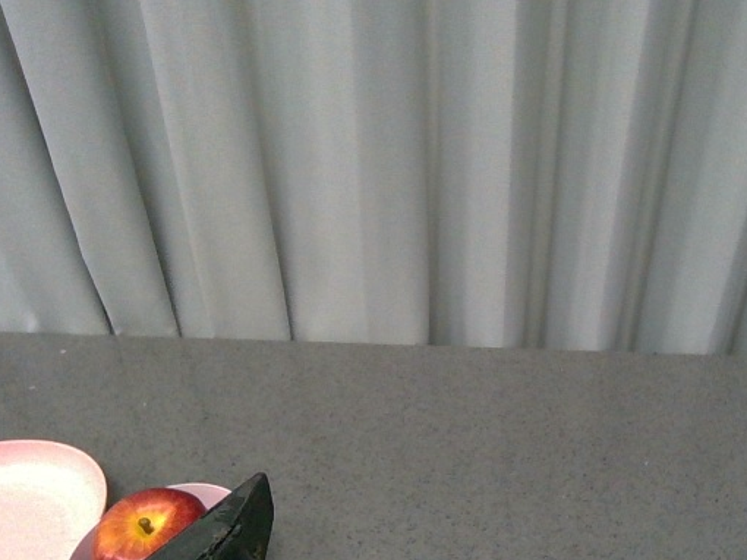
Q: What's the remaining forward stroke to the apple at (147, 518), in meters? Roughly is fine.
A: 0.19
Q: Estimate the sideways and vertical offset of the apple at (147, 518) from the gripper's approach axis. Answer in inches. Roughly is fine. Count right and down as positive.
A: [-8, 8]
